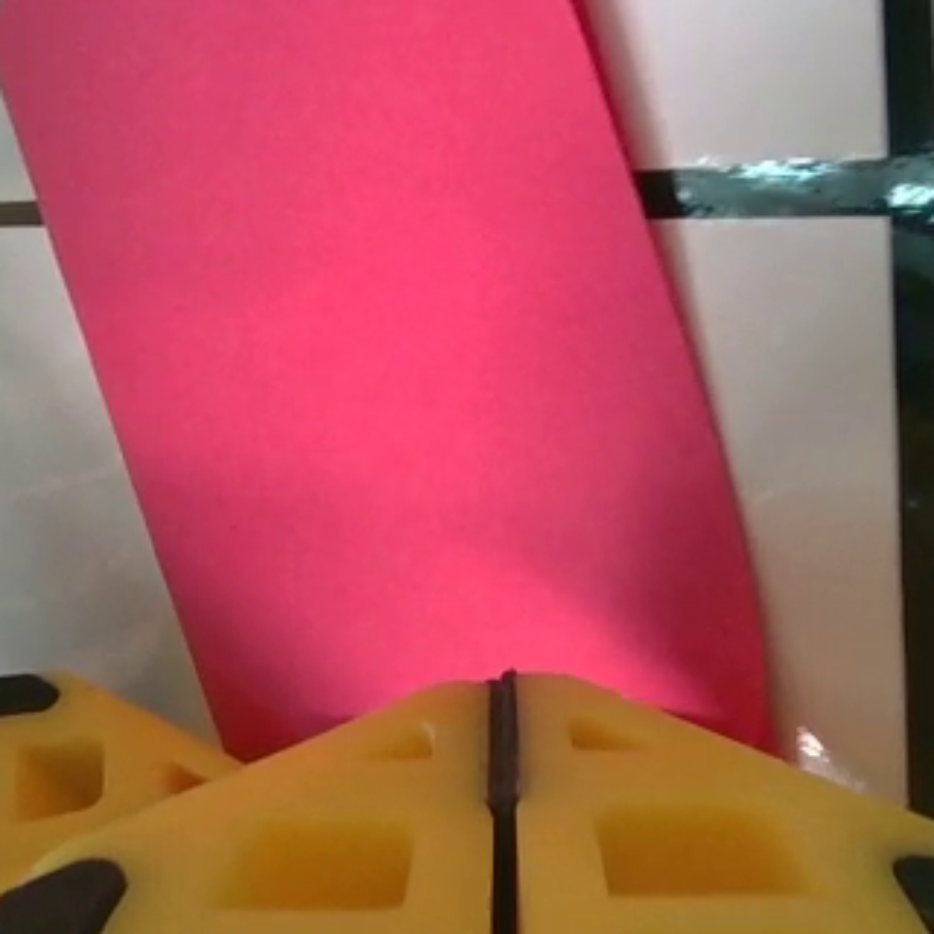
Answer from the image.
Input: The pink paper sheet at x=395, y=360 sits on which side of the fingers, left or right?
Output: Left
Input: Using the camera on my hand, how far up or down is the pink paper sheet from where I point?
Output: 1.5 centimeters up
Input: Compute the distance along the gripper's forward axis from the finger tips to the pink paper sheet.
Output: 3.7 centimeters
